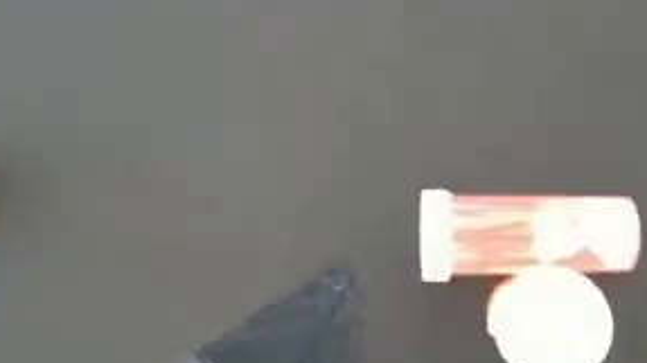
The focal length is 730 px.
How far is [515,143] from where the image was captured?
9.09 inches

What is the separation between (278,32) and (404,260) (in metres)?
0.086

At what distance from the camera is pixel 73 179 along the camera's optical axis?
25.0 cm

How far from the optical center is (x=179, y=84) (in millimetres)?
249

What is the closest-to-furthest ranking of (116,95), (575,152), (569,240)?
1. (569,240)
2. (575,152)
3. (116,95)

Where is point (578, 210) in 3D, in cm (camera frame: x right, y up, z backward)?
(7.6, -0.9, -20.9)

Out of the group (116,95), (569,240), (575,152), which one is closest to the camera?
(569,240)

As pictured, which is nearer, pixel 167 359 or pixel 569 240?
pixel 569 240

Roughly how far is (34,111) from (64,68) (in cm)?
1.7

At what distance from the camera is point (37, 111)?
0.254 m

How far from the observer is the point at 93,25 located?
0.838 ft

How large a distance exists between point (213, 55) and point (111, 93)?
0.035m

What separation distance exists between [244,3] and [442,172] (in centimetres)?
8.7

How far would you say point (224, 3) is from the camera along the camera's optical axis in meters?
0.250

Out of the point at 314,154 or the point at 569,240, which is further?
the point at 314,154

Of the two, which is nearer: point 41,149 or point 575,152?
point 575,152

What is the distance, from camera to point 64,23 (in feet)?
0.843

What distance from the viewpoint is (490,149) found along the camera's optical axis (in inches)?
9.12

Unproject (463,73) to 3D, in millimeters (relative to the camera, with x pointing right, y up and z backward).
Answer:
(46, 36, -236)

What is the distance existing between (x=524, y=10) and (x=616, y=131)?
5.1cm

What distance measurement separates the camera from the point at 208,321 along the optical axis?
237 millimetres

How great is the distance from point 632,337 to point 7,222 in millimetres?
202

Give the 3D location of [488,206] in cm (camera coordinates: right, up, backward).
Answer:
(4.9, -0.7, -21.2)
